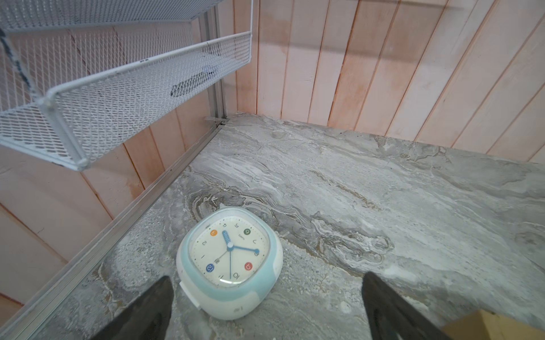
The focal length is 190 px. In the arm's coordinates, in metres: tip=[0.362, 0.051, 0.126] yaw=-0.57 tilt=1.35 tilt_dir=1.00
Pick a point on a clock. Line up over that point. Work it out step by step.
Clock: pixel (230, 256)
Going straight down, the gripper lands: below the picture
Offset right in the picture ≈ -0.032 m
Offset up in the picture ≈ 0.057 m
Picture right, in the arm's axes = (cos(yaw), sin(yaw)) = (cos(-0.57), sin(-0.57)) = (0.842, -0.540)
Picture up, in the arm's axes = (-sin(yaw), cos(yaw)) = (0.540, 0.842)
Move = offset right × picture right + offset up × picture up = -0.032 × (0.842, -0.540) + 0.057 × (0.540, 0.842) = (0.004, 0.065) m
Goal = tip + move = (0.362, 0.051) + (0.004, 0.065) = (0.366, 0.116) m
Length of the move = √(0.004² + 0.065²) = 0.065 m
Lined up before the move (within 0.02 m)? 0.065 ≥ 0.02, so no
